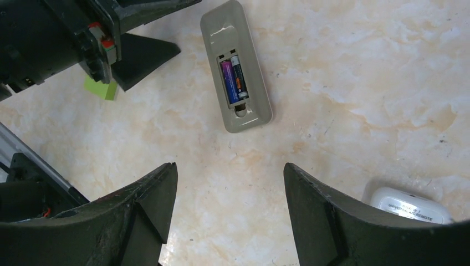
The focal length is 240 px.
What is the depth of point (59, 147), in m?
0.385
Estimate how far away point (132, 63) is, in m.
0.257
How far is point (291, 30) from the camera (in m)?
0.233
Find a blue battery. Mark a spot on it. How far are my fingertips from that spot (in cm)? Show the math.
Where the fingertips would meet: pixel (228, 167), depth ≈ 14.9 cm
Blue battery: pixel (229, 77), depth ≈ 23.8 cm
Forward = object depth - fingertip depth = 23.8 - 14.9 = 8.9 cm
Right of the fingertips ≈ -0.2 cm
Down from the fingertips ≈ -7.7 cm
Straight-line distance = √(forward² + right² + down²) = √(8.9² + (-0.2)² + (-7.7)²) = 11.8 cm
